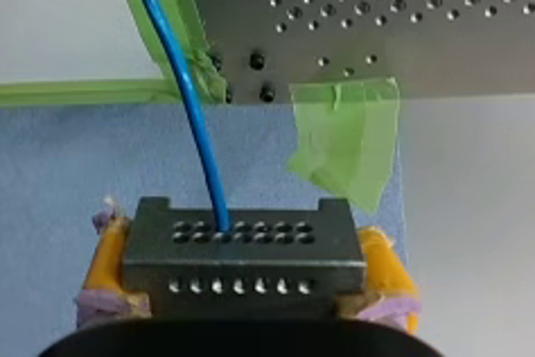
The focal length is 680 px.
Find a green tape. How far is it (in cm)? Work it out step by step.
Position in the image: (346, 111)
Opposite edges: (299, 143), (394, 146)
Apparent size = √((394 − 299)² + (146 − 143)²) = 95 px
Actual size ≈ 6.7 cm
Distance from the camera = focal length × actual size / apparent size = 680 × 6.7 / 95 = 48.0 cm
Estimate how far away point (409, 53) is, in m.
0.42
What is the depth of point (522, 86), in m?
0.42
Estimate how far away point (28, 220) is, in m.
0.66
